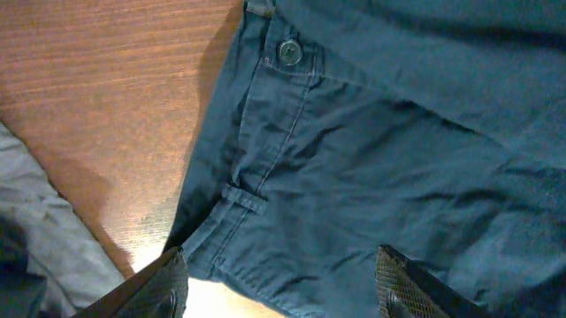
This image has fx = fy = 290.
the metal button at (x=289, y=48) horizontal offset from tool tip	right by 4 millimetres
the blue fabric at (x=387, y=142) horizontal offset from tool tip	right by 80 millimetres
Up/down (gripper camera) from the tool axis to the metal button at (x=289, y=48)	up
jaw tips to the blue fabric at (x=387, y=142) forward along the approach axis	134 millimetres
